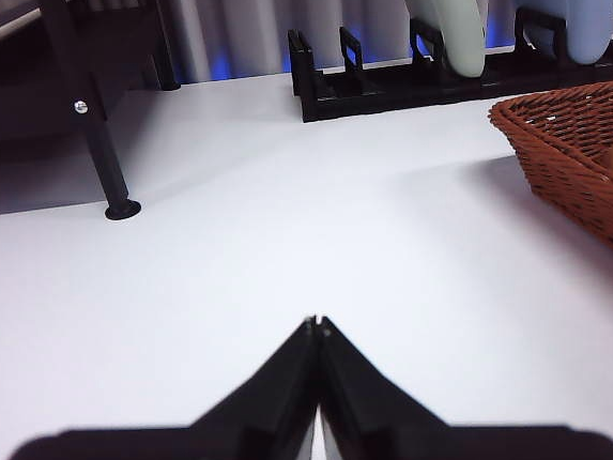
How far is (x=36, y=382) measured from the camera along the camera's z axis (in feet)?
0.871

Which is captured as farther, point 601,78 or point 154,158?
point 601,78

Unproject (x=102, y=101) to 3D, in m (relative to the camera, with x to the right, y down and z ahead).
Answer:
(-0.155, -0.098, 0.375)

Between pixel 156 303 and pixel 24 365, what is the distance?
7.8 cm

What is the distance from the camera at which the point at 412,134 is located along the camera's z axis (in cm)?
50.7

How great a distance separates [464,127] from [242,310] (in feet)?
1.095

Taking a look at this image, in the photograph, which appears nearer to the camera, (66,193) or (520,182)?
(520,182)

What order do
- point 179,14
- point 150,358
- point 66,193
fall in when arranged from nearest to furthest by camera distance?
point 150,358
point 66,193
point 179,14

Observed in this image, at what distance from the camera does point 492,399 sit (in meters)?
0.230

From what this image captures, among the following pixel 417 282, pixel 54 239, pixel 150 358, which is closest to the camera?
pixel 150 358

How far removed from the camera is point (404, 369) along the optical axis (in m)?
0.250

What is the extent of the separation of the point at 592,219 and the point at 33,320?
0.361 m

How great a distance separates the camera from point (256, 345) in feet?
0.897

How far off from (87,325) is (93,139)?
0.480 ft

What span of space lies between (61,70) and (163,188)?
5.31 inches

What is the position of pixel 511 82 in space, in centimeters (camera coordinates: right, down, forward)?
(24.0, -17.2, 56.6)

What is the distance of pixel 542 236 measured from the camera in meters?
0.336

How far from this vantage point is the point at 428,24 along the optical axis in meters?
0.569

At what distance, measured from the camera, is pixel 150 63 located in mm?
711

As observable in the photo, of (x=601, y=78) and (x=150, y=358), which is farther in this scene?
(x=601, y=78)

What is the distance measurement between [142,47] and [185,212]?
238 millimetres

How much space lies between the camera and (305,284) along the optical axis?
0.315 metres

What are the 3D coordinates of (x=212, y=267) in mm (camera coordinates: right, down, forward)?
(-65, 26, 339)
